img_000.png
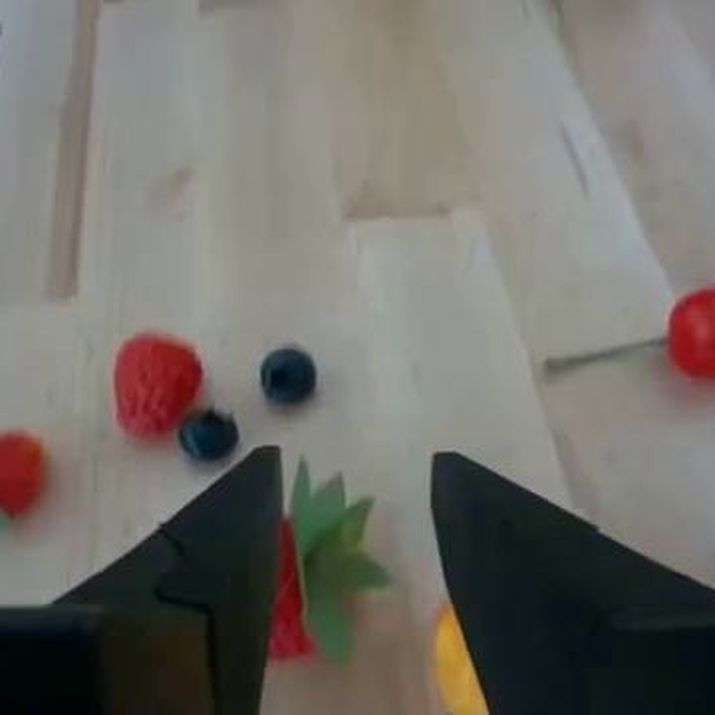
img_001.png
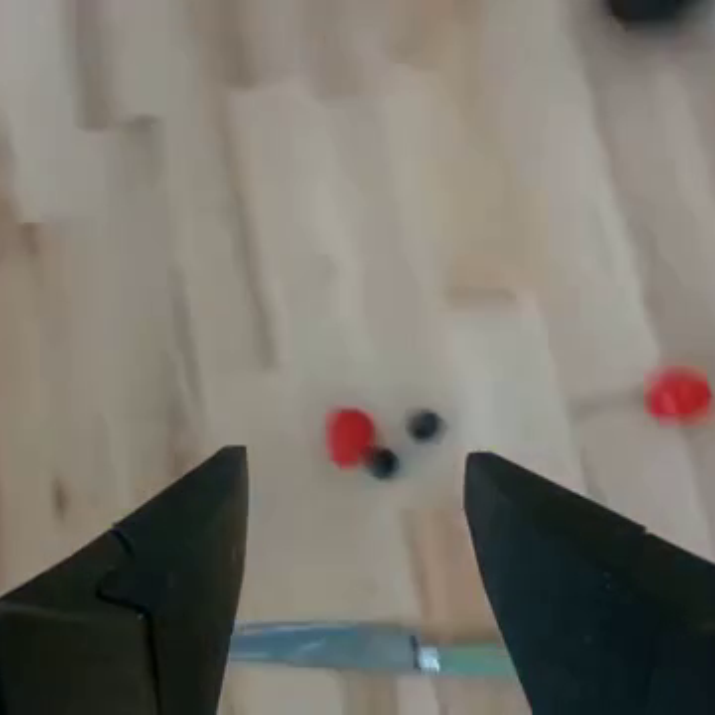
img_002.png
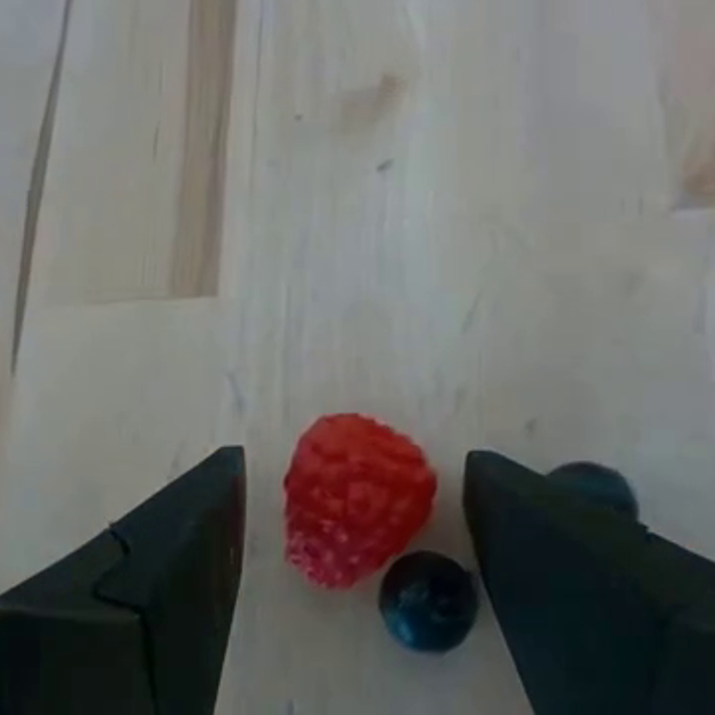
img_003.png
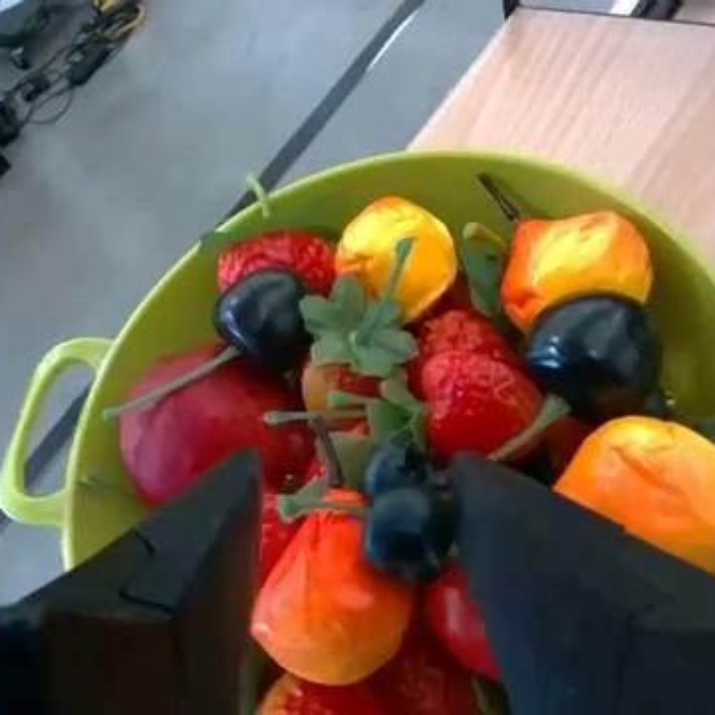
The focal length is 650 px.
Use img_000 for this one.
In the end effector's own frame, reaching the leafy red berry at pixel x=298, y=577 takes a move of 0.010 meters left, 0.039 meters down and 0.023 meters forward.
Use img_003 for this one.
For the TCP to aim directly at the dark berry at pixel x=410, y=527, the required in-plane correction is 0.009 meters right and 0.010 meters down.
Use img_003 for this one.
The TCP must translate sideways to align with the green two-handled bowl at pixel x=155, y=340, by 0.050 meters left.
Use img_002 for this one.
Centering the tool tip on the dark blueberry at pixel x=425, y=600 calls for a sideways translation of 0.009 meters right.
